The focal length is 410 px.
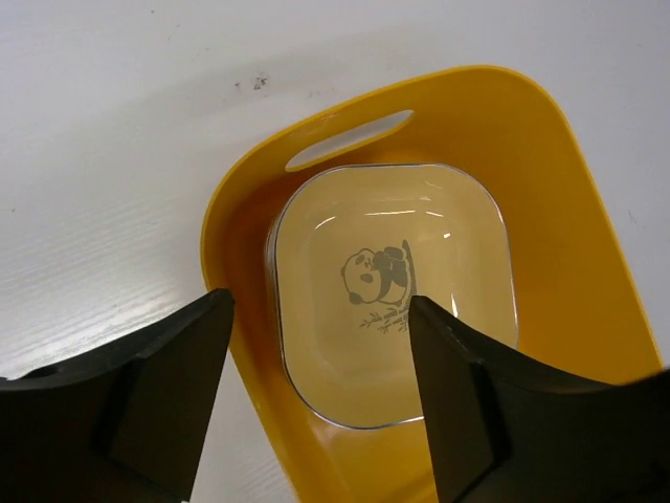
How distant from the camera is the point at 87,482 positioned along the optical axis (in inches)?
2.75

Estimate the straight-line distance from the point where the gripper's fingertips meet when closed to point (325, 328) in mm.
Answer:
101

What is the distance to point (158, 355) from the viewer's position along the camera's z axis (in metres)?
0.091

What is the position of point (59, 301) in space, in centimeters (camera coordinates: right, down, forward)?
(-17.1, 2.8, 25.2)

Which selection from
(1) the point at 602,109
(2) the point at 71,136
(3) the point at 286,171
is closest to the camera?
(3) the point at 286,171

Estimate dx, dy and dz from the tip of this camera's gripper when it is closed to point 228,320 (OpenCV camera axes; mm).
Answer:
(-33, 7, 0)

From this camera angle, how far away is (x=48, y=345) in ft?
0.820

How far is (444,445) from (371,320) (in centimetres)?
15.8

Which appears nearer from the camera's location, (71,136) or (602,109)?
(71,136)

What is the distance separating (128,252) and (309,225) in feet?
0.401

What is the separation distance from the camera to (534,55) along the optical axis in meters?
0.360

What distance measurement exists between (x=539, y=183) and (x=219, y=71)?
0.223 meters

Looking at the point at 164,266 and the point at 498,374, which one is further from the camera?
the point at 164,266

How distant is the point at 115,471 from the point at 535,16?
43.9cm

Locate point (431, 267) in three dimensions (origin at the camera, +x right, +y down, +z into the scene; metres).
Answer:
(0.061, 0.008, 0.261)

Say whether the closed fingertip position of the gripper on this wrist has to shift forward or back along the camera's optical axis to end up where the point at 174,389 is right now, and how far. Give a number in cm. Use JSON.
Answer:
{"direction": "back", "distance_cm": 4.9}

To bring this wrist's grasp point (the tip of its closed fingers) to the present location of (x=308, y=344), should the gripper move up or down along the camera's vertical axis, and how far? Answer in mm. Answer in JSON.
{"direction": "down", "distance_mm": 33}

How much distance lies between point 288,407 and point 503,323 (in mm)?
148

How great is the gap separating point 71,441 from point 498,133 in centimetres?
25.2

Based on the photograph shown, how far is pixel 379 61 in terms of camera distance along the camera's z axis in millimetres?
317

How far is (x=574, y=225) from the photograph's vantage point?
9.43 inches

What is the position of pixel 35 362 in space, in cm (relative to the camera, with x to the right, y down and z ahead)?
(-18.3, 6.5, 24.8)

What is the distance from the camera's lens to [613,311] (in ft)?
0.792

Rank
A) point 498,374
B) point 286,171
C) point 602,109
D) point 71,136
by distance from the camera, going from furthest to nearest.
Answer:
point 602,109 > point 71,136 > point 286,171 > point 498,374

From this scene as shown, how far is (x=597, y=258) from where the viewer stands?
236 millimetres

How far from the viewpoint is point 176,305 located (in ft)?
0.889

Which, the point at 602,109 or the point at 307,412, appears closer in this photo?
the point at 307,412
